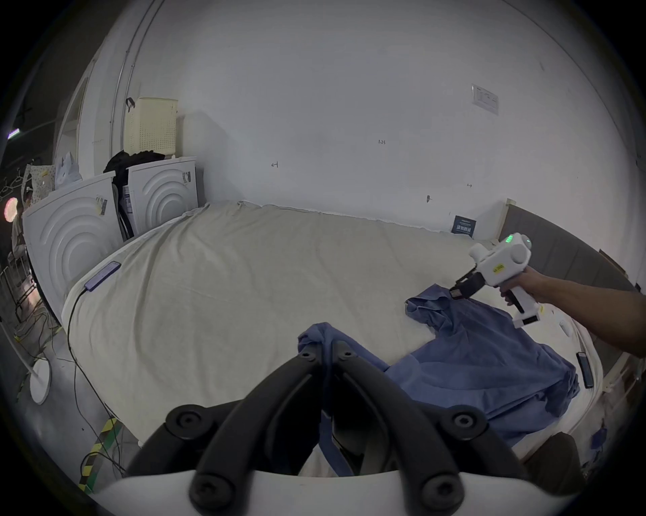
[request] Which one is deeper in the image, the point at 471,223 or the point at 335,271?
[reply] the point at 471,223
[request] Can you measure the point at 335,271 to the point at 215,156? No need to be exact.
[reply] about 1300 mm
[request] What's the range from the camera to the point at 409,341? No need to be exact.
[reply] about 332 mm
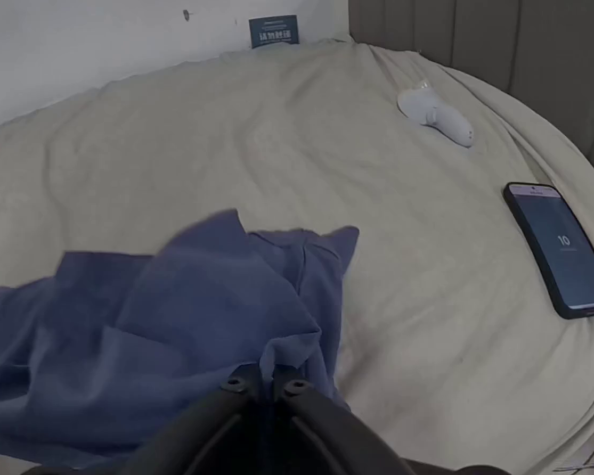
[request] Which one is deeper in the image, the point at 271,152 or the point at 515,369?
[reply] the point at 271,152
[request] Can you measure the point at 180,168 to the point at 3,165? No need to be exact.
[reply] about 474 mm
[request] What's the range from the camera to the point at 180,168? No need to be exact.
[reply] about 320 mm
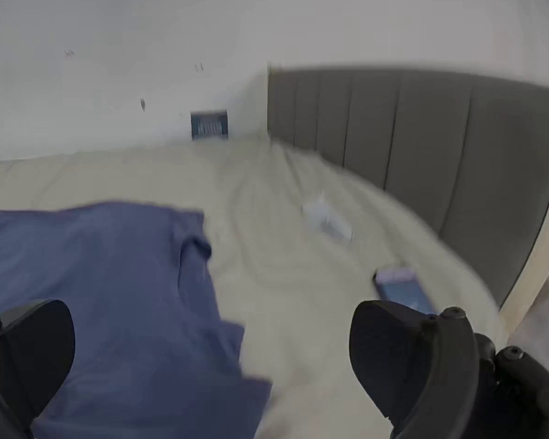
[request] Which one is deeper in the image, the point at 15,101 or the point at 22,296?
[reply] the point at 15,101
[request] Can you measure the point at 15,101 to the point at 37,62? No need to be exact.
[reply] about 226 mm
[request] What's the range from the camera to the point at 46,144? No need to be exact.
[reply] about 888 mm
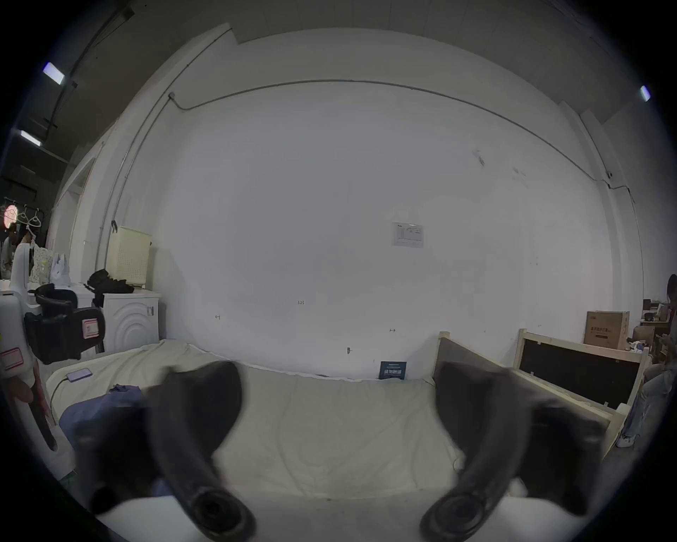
[request] Which one is deeper in the image, the point at 165,282 or the point at 359,427?
[reply] the point at 165,282
[request] Can you measure the point at 359,427 to the point at 165,282? No need to be exact.
[reply] about 1859 mm
[request] What's the range from the camera to the point at 293,172? No need to be exact.
[reply] about 1373 mm
